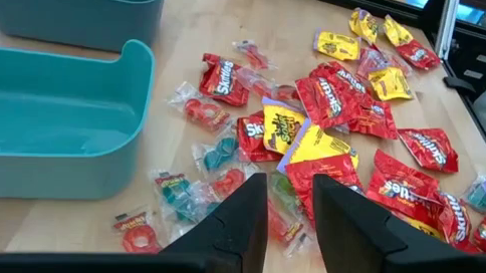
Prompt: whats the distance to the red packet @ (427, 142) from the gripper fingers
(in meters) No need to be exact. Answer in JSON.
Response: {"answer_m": 0.37}

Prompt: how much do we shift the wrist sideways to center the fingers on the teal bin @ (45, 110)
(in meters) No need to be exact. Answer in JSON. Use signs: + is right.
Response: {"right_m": -0.23}

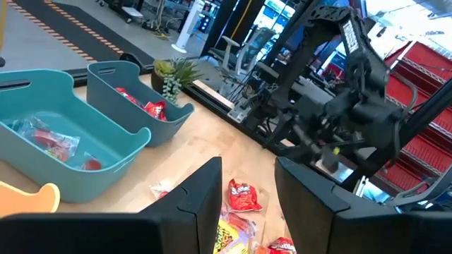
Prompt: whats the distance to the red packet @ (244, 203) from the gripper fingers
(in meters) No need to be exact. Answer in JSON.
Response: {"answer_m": 0.38}

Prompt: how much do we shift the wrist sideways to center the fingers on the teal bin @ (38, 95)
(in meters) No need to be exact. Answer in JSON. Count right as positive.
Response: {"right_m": -0.31}

